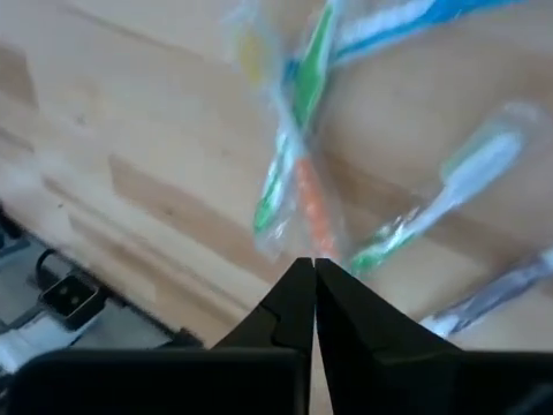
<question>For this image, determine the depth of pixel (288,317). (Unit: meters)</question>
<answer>0.07 meters.</answer>
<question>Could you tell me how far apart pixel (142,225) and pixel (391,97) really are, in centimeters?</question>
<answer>22 centimeters.</answer>
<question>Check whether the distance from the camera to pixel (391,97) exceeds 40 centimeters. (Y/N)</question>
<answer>N.</answer>
